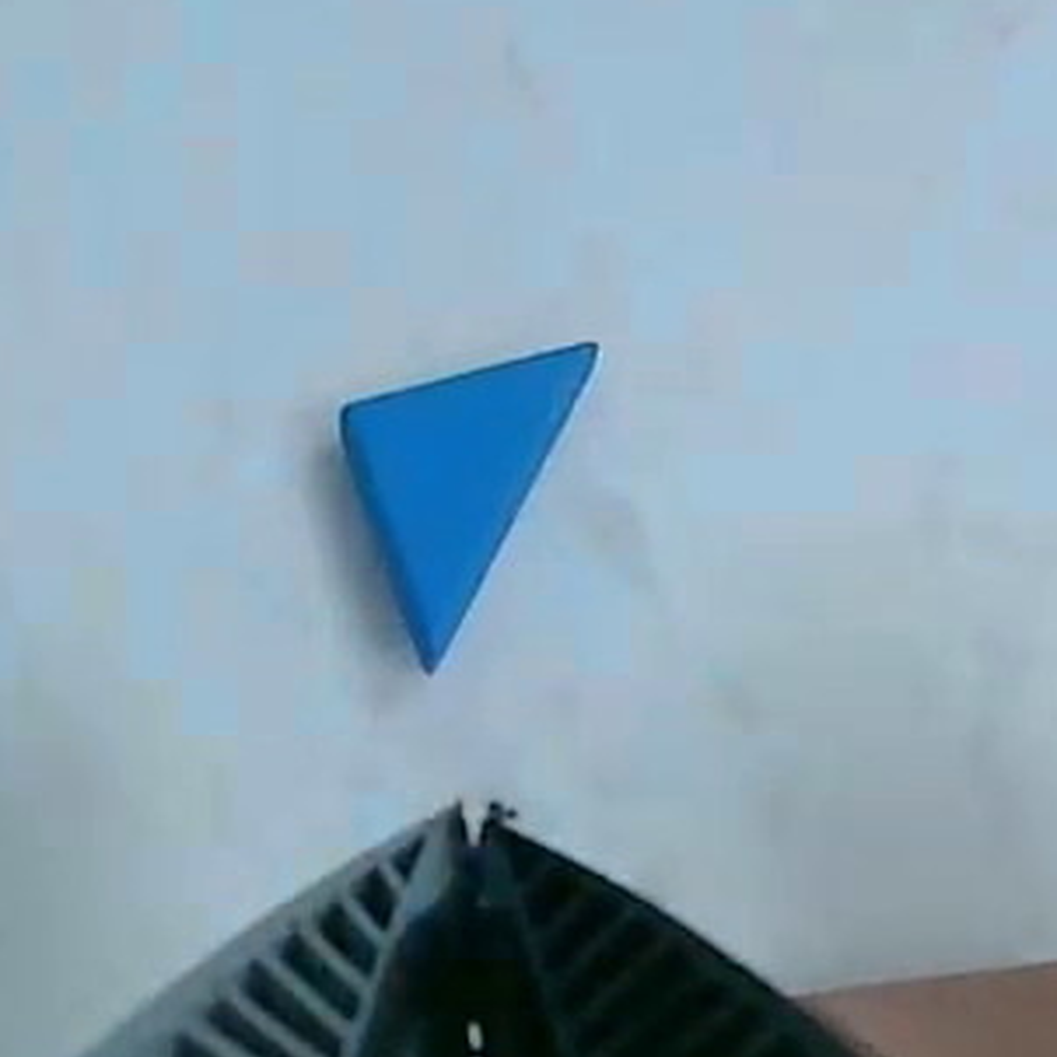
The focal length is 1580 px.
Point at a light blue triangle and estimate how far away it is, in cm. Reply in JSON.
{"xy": [463, 477], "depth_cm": 18.3}
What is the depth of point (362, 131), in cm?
20.6
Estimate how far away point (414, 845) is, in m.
0.121
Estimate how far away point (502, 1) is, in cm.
21.7
